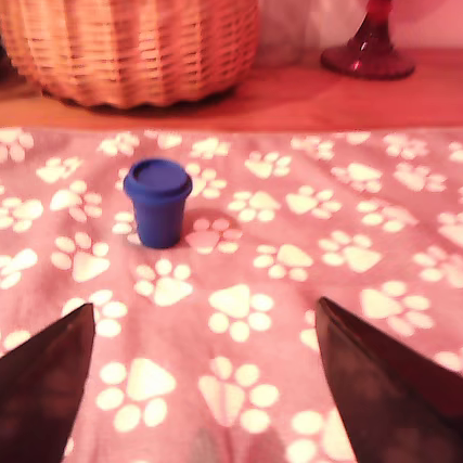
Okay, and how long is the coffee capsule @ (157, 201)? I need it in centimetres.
Roughly 4.9 cm.
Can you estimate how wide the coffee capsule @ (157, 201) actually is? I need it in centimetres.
Roughly 3.0 cm.
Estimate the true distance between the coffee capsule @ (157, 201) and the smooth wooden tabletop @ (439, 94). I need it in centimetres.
Roughly 33.1 cm.
